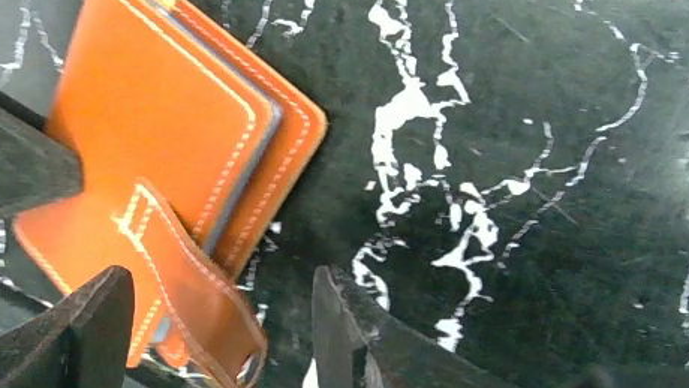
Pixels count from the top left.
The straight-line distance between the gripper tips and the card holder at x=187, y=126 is 43 millimeters.
